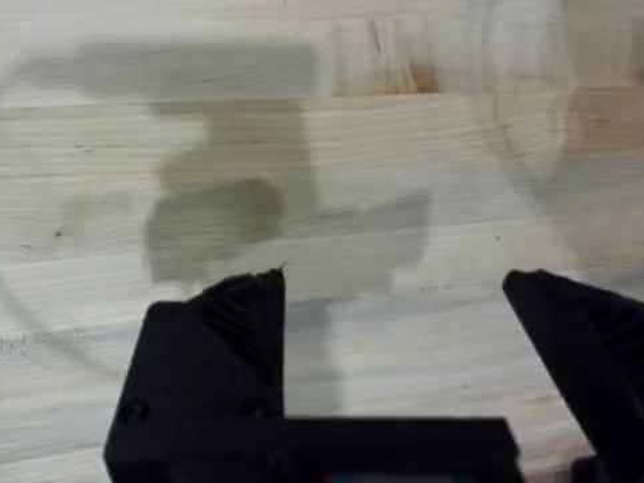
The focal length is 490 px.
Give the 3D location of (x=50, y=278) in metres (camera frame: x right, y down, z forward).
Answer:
(-0.170, 0.023, 0.294)

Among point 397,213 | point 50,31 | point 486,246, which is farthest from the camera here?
point 486,246

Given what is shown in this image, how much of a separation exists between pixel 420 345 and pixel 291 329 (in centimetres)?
10.3

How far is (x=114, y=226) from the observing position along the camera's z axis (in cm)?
29.7

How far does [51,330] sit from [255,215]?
0.495 feet

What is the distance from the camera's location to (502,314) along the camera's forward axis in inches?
15.43

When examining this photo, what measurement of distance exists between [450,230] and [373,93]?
113mm

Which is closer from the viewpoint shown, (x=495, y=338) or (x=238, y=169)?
(x=238, y=169)

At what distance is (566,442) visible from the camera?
1.457 ft

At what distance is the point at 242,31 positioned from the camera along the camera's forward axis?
0.955 feet

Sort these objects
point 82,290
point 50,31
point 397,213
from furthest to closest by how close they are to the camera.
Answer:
point 397,213 > point 82,290 > point 50,31

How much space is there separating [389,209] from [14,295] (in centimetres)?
25.1

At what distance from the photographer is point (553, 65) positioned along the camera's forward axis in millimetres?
352

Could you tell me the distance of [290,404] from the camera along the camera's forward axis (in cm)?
36.2

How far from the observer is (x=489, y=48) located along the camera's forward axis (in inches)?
13.25

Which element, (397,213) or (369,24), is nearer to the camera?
(369,24)

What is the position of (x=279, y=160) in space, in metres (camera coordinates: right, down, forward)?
(-0.028, -0.053, 0.316)

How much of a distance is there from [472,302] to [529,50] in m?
0.182

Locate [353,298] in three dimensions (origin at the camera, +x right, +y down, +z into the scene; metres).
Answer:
(0.022, 0.041, 0.354)

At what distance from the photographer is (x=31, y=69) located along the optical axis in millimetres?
265

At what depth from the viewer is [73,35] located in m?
0.267

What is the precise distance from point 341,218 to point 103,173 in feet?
0.510

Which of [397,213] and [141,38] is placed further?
[397,213]
